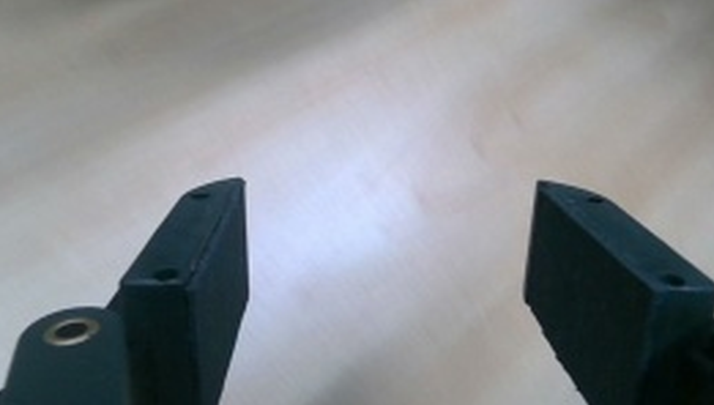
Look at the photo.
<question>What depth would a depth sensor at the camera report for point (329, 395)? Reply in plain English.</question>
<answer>That's 0.134m.</answer>
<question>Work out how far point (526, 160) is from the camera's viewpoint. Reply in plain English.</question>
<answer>Looks like 0.188m.</answer>
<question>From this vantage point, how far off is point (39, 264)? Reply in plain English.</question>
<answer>It's roughly 0.142m from the lens.</answer>
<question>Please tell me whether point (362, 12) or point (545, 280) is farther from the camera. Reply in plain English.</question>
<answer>Point (362, 12) is further away.</answer>
